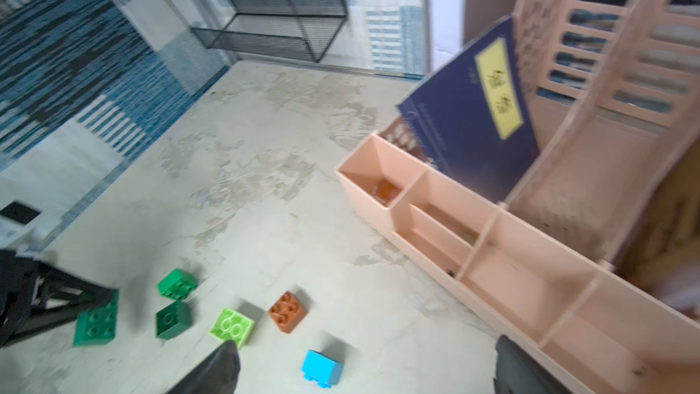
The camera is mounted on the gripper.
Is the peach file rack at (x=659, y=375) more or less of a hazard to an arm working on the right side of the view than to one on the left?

more

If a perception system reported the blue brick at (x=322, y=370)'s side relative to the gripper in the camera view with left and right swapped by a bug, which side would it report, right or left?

right

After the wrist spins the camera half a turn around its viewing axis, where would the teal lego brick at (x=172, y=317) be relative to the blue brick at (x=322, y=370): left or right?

right

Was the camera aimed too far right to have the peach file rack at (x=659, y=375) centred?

no

